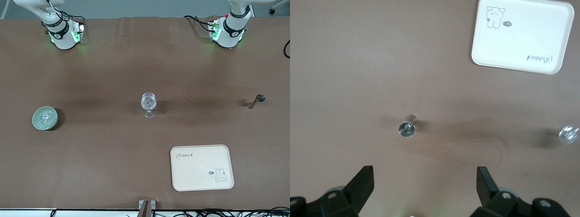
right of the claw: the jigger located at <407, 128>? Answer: nope
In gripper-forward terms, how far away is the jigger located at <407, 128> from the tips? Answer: 35.4 centimeters
